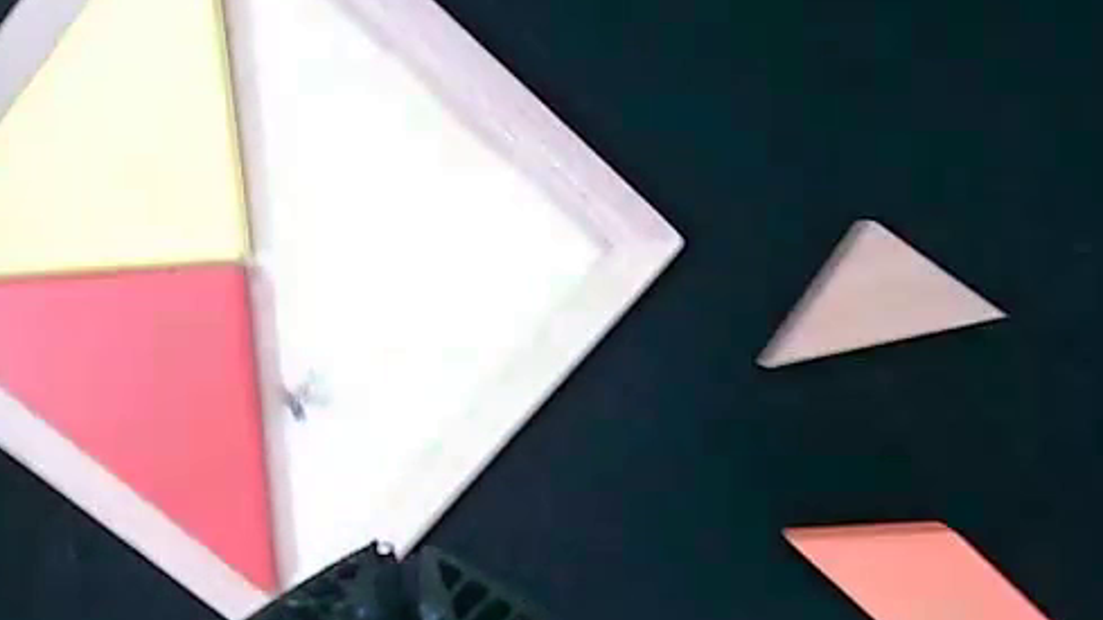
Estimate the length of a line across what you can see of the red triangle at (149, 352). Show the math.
Actual span ≈ 4.8 cm
Edge pixels: (77, 444), (216, 267)
Span in the image = √((216 − 77)² + (444 − 267)²) = 225 px
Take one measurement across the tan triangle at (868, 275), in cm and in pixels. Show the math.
Actual span ≈ 2.7 cm
Edge pixels: (857, 220), (883, 344)
Span in the image = √((883 − 857)² + (344 − 220)²) = 127 px
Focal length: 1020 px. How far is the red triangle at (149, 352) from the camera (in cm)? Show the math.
Distance from the camera = focal length × actual span ÷ span in the image = 1020 × 4.8 ÷ 225 = 21.8 cm
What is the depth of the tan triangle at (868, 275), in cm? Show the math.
Distance from the camera = focal length × actual span ÷ span in the image = 1020 × 2.7 ÷ 127 = 21.7 cm
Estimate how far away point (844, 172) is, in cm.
21.1
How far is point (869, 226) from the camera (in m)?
0.21
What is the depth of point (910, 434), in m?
0.23
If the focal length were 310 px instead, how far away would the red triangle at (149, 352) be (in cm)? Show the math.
Distance from the camera = focal length × actual span ÷ span in the image = 310 × 4.8 ÷ 225 = 6.6 cm
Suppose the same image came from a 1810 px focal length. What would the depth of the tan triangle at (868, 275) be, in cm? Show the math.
Distance from the camera = focal length × actual span ÷ span in the image = 1810 × 2.7 ÷ 127 = 38.5 cm
